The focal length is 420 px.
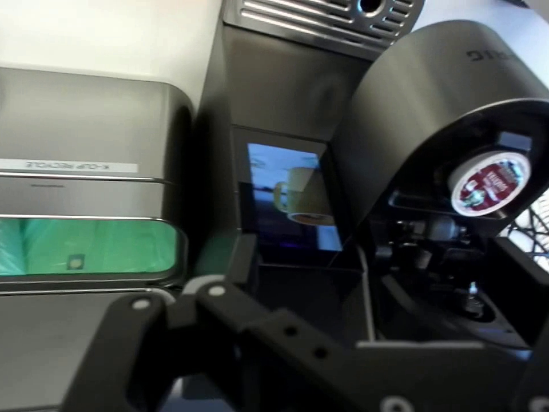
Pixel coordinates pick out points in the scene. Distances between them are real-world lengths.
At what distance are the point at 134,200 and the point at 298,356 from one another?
0.326 metres

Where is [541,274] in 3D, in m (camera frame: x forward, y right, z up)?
(0.124, 0.080, -0.021)

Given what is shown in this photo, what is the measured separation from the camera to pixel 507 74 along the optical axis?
0.761 ft

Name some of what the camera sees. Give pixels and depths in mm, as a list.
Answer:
- K-cup pod (492, 183): 250 mm

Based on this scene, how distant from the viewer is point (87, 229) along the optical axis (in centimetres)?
45.8

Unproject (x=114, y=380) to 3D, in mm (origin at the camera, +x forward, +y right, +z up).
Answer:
(84, -31, -34)

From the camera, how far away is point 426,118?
234mm

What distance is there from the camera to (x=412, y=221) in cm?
28.4

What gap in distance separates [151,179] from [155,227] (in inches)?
2.41

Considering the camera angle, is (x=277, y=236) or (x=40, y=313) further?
(x=40, y=313)

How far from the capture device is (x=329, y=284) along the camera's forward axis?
258mm

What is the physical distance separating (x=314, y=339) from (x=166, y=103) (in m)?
0.440

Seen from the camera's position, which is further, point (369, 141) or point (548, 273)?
point (369, 141)

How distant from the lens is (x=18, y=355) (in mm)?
392

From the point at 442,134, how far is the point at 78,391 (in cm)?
20.9

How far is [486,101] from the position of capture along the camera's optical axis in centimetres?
21.8

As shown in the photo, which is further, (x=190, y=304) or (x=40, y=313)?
(x=40, y=313)

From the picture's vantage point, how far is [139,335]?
96 mm
